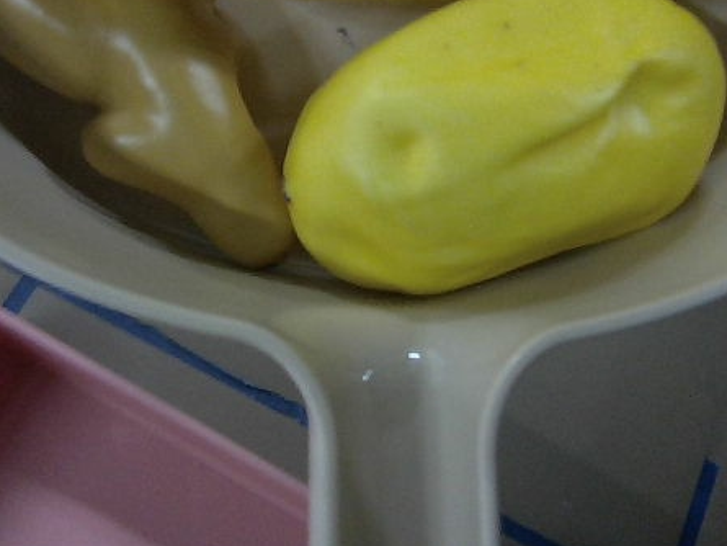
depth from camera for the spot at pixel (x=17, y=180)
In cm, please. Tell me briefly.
About 14.1 cm from the camera.
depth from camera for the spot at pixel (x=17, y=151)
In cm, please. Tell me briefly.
About 15.1 cm from the camera.
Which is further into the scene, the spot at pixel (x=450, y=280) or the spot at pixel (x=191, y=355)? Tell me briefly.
The spot at pixel (x=191, y=355) is deeper.
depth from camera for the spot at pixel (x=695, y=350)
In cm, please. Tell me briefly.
Around 47.3 cm.
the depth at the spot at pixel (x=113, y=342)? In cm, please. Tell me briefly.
Close to 40.6 cm.
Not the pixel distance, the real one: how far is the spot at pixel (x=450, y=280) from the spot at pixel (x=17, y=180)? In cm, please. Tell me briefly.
Just about 8.4 cm.
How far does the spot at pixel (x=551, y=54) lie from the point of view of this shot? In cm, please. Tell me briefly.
Somewhere near 13.2 cm.
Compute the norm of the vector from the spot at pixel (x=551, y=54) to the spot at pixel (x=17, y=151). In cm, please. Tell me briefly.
Approximately 10.5 cm.
